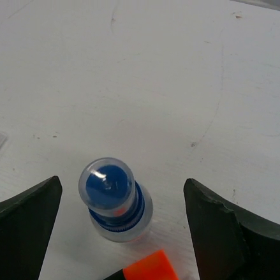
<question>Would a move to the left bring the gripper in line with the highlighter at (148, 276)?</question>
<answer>no</answer>
